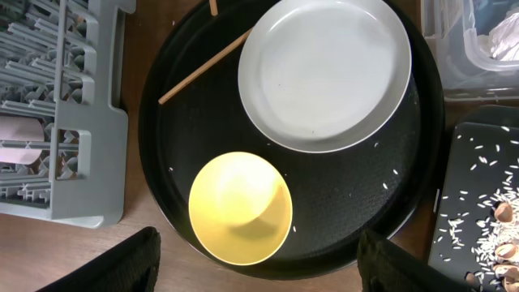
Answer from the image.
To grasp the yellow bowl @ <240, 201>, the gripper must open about 11.8 centimeters.
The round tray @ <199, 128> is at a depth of 35.7 centimeters.
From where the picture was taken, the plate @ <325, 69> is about 30.4 centimeters away.
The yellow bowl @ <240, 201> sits 32.0 centimeters from the camera.
